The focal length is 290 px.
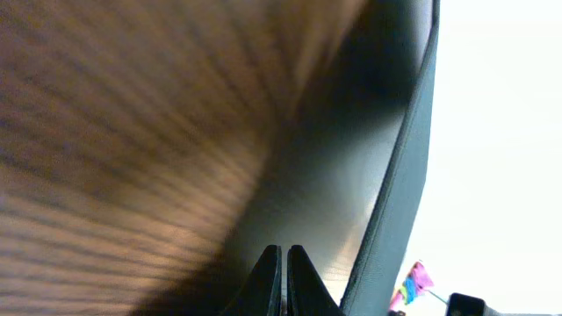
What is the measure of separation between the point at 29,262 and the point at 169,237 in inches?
1.76

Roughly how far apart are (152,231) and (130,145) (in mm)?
39

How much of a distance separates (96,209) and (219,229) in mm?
61

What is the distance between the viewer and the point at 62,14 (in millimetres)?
62

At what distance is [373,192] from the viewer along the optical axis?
0.311m

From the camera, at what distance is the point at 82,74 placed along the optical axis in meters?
0.070

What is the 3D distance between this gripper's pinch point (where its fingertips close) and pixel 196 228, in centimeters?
4.9

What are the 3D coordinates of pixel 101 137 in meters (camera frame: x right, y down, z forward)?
(-0.051, -0.006, 0.080)

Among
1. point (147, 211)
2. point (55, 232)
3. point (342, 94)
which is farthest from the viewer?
point (342, 94)

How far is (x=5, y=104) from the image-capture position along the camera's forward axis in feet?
0.204

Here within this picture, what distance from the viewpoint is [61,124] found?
0.071m

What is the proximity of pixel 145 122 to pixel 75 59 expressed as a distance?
0.96 inches

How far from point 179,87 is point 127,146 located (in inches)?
0.95

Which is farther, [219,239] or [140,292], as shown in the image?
[219,239]

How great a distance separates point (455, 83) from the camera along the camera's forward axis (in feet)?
0.943

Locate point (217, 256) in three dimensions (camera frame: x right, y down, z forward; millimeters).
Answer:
(-34, 51, 149)

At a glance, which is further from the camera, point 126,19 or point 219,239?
point 219,239

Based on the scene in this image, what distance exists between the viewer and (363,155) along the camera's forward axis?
0.778ft

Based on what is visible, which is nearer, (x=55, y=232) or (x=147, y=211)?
(x=55, y=232)

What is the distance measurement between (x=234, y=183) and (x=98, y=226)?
5.6 centimetres

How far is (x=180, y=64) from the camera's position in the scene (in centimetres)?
8.7

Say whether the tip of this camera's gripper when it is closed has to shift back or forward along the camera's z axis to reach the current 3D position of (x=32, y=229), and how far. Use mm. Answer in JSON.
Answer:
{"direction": "back", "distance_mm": 18}

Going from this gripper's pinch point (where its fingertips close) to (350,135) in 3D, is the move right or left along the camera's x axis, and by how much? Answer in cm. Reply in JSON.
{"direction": "right", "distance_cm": 4.9}

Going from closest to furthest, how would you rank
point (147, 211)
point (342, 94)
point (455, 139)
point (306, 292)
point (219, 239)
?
1. point (306, 292)
2. point (147, 211)
3. point (219, 239)
4. point (342, 94)
5. point (455, 139)

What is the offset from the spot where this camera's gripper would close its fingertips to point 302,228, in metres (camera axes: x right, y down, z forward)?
(0.015, 0.018, 0.117)

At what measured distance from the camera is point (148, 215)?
10.5cm

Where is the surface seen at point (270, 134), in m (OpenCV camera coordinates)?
(-0.006, -0.011, 0.134)
